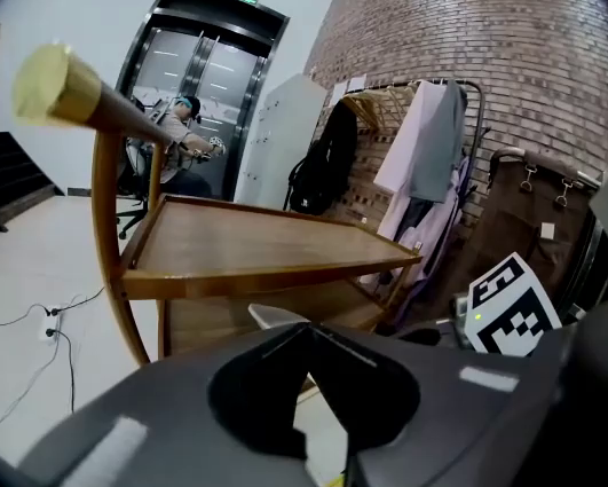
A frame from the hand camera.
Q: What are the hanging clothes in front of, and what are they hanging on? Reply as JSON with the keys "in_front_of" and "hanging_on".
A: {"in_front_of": "brick wall", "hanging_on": "clothes rack"}
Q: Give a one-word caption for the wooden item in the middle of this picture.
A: Shelves
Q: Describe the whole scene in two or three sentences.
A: A dark gripper points toward a wooden shelf unit with two levels in an indoor room. Behind it, clothes and a black bag hang on a rack against a brick wall, and a person in a cap sits near glass doors. A cube with black and white marker patterns is on the right, and cables lie on the pale floor at the left.
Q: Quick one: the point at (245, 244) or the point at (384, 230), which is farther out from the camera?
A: point at (384, 230)
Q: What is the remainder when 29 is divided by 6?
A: The remainder is 5.
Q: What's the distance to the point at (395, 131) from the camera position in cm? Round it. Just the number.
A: 99
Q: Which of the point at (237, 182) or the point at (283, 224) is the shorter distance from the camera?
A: point at (283, 224)
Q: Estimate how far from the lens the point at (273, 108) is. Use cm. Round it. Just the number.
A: 171
